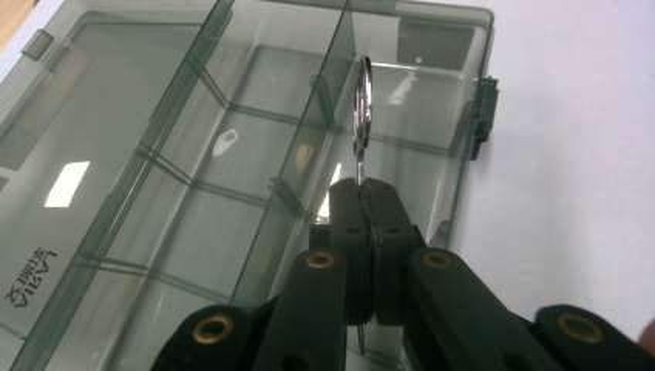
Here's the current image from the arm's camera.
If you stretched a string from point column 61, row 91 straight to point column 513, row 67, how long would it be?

27.3 cm

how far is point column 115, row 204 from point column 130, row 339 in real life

6.4 cm

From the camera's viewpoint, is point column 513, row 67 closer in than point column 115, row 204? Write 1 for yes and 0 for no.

0

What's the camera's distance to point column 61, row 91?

21.2 cm

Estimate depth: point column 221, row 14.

16.9 cm

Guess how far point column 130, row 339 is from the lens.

15.2 cm

